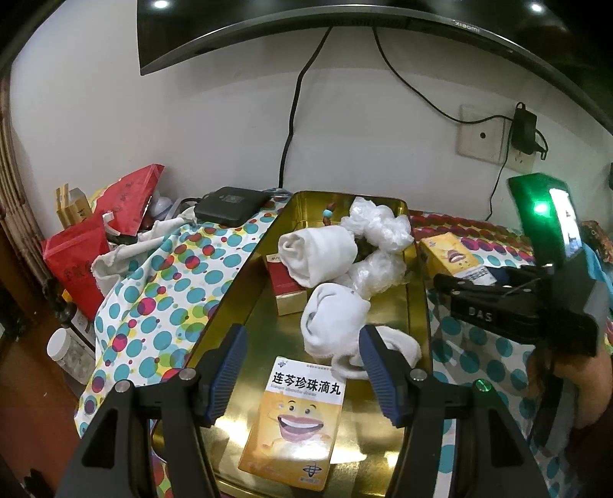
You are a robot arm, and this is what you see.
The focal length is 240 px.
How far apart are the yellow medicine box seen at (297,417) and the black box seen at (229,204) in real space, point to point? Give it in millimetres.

342 mm.

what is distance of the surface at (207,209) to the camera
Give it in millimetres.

368 mm.

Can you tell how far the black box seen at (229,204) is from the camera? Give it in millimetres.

376 mm.

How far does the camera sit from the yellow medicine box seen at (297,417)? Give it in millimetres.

119 mm.

